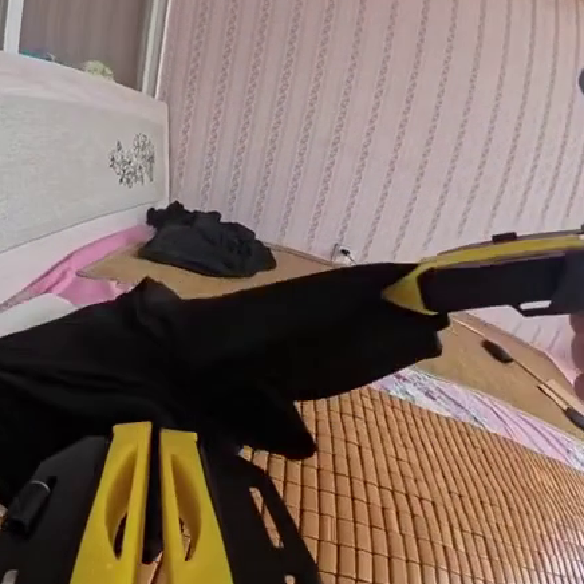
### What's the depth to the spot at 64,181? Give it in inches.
36.1

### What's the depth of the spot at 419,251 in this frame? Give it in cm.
194.6

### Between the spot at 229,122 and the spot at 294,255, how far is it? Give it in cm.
69.6

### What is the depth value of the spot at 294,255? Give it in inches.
70.8

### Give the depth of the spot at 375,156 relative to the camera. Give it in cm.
182.7

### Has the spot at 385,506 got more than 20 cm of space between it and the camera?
yes

